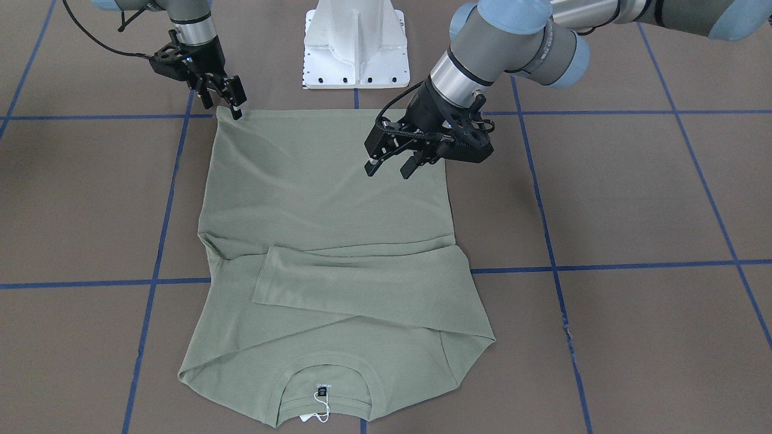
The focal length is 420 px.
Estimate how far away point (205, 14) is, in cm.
77.5
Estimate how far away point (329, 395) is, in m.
0.735
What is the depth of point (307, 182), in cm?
91.3
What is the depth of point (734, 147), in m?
1.014
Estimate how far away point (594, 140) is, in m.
1.009
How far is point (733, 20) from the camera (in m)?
0.648
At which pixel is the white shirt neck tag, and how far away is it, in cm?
(322, 418), 72.3 cm
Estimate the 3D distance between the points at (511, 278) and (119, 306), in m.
0.760
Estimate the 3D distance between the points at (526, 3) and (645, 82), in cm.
82.0
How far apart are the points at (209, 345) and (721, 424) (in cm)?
93.2
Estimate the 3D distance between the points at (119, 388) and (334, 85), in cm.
76.7
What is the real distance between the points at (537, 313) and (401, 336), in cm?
27.1
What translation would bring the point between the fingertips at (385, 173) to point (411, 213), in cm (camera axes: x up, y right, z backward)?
-6.3, 5.3, -19.7
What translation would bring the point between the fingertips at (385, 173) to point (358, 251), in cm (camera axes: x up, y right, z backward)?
-13.9, -5.6, -15.5
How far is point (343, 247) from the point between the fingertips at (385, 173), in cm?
22.5
